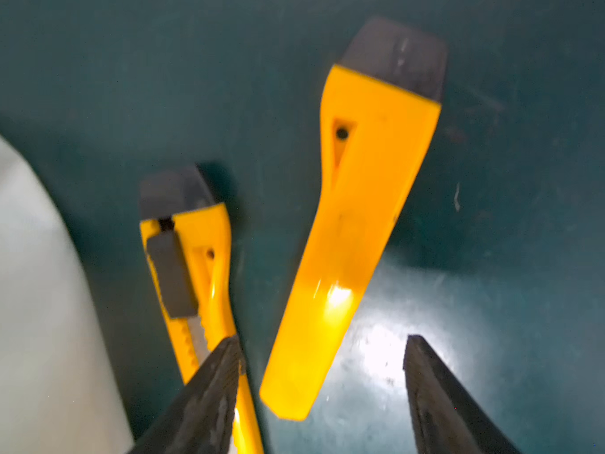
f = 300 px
hand lined up w/ the black slider at (x=172, y=276) to within 3 centimeters?
A) Yes
B) No
Answer:
B
Robot, how far forward along the gripper's pointing direction is the black slider at (x=172, y=276) from your fingertips?
A) 2 centimeters
B) 3 centimeters
C) 1 centimeter
Answer:
B
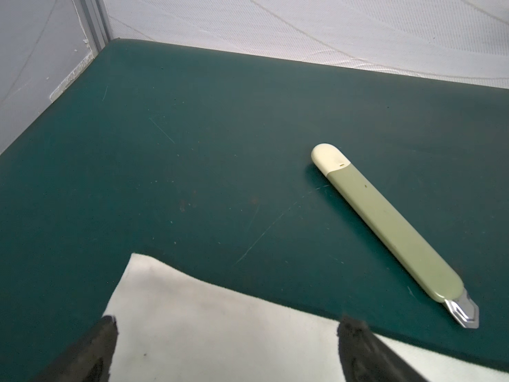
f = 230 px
Robot, how far forward along the gripper's pointing direction is the green knife from your fingertips?
A) 41 centimeters
B) 15 centimeters
C) 24 centimeters
D) 9 centimeters
Answer:
D
